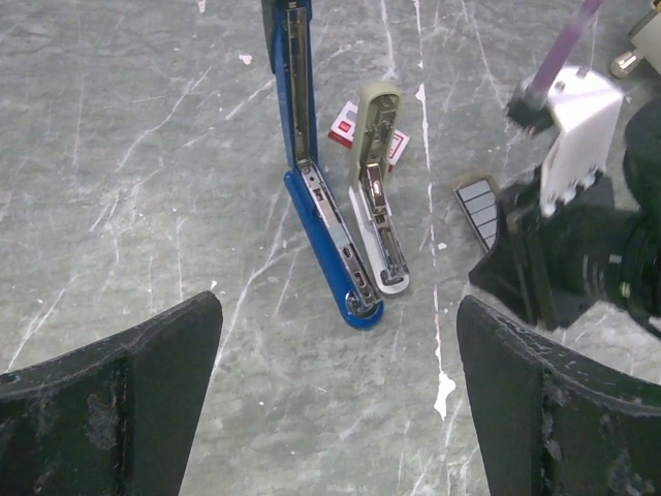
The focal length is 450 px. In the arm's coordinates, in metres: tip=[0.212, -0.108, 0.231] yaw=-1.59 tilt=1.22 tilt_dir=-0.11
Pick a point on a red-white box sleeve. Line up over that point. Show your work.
Red-white box sleeve: pixel (343, 124)
Where the gripper would land: (282, 358)
Gap right in the picture ≈ 0.042 m
Gap up in the picture ≈ 0.211 m
Picture right, in the arm's axes = (cos(yaw), sin(yaw)) = (cos(-1.59), sin(-1.59)) = (-0.019, -1.000)
Picture up, in the arm's axes = (-sin(yaw), cos(yaw)) = (1.000, -0.019)
Move = gap right × picture right + gap up × picture up = 0.042 × (-0.019, -1.000) + 0.211 × (1.000, -0.019) = (0.210, -0.046) m
Goal = tip + move = (0.212, -0.108) + (0.210, -0.046) = (0.422, -0.154) m
Length of the move = √(0.210² + (-0.046)²) = 0.215 m
Lined up already (within 0.02 m)? 0.215 ≥ 0.02, so no
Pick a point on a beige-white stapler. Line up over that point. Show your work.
Beige-white stapler: pixel (378, 202)
Where the gripper would land: (282, 358)
Gap right in the picture ≈ 0.070 m
Gap up in the picture ≈ 0.126 m
Picture right, in the arm's axes = (cos(yaw), sin(yaw)) = (cos(-1.59), sin(-1.59)) = (-0.019, -1.000)
Picture up, in the arm's axes = (-sin(yaw), cos(yaw)) = (1.000, -0.019)
Move = gap right × picture right + gap up × picture up = 0.070 × (-0.019, -1.000) + 0.126 × (1.000, -0.019) = (0.125, -0.072) m
Goal = tip + move = (0.212, -0.108) + (0.125, -0.072) = (0.337, -0.180) m
Length of the move = √(0.125² + (-0.072)²) = 0.144 m
Lined up already (within 0.02 m)? 0.144 ≥ 0.02, so no
